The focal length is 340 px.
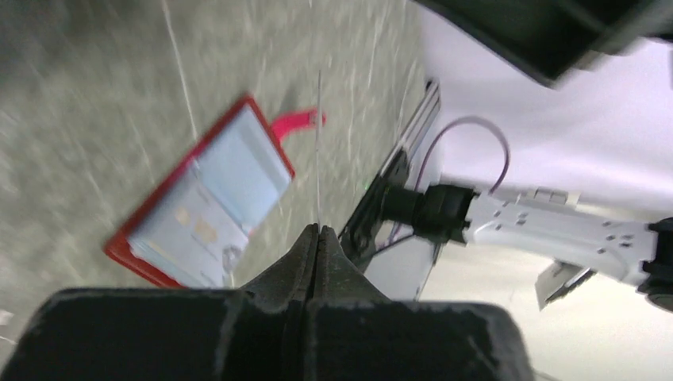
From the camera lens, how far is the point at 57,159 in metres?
0.187

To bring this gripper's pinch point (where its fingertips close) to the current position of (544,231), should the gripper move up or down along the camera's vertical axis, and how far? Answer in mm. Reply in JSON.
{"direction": "down", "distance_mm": 30}

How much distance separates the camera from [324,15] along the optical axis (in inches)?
13.79

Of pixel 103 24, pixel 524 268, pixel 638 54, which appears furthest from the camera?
pixel 524 268

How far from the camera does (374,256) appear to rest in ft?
1.960

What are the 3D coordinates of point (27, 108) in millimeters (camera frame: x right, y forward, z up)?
(-156, 171, 43)

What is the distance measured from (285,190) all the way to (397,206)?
9.50 inches

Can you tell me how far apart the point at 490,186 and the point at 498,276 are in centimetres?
33.3

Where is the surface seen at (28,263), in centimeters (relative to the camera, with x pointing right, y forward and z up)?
(-16.9, 18.7, -3.9)

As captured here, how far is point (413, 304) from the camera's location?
0.034 meters

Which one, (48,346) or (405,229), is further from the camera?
(405,229)

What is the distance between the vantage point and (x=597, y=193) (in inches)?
27.97

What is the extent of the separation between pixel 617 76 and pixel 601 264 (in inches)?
12.90

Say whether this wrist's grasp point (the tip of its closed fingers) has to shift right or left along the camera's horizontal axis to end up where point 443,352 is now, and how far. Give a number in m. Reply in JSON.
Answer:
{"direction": "right", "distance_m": 0.016}

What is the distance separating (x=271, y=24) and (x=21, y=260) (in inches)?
9.50

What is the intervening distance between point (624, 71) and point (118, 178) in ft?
2.207

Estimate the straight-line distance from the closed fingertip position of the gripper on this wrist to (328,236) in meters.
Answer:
0.024

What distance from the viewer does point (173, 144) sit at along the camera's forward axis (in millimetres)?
243

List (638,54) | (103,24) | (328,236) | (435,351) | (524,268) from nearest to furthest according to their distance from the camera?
(435,351), (328,236), (103,24), (638,54), (524,268)

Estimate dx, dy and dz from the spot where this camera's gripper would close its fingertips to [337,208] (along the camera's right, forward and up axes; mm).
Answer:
(9, 314, -4)

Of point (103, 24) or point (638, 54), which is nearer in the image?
point (103, 24)

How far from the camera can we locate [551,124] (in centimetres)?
64.0

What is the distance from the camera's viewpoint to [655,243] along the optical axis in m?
0.359

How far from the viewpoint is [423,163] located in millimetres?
728

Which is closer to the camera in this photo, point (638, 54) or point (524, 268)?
point (638, 54)

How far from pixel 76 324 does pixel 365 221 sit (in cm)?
50.0

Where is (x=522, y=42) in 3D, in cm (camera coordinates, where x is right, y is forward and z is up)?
(7.2, 13.0, 5.7)
